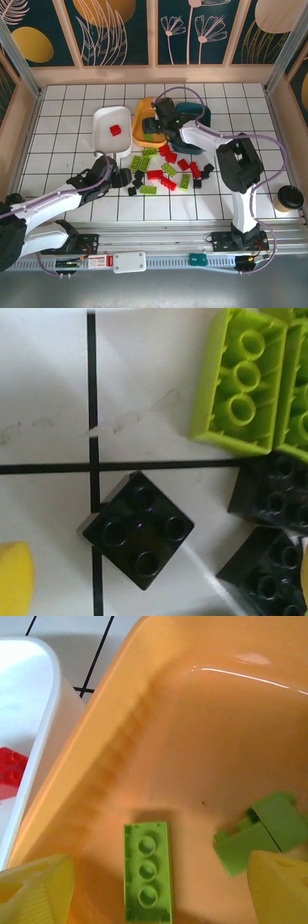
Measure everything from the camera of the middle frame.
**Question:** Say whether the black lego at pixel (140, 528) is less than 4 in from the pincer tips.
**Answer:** Yes.

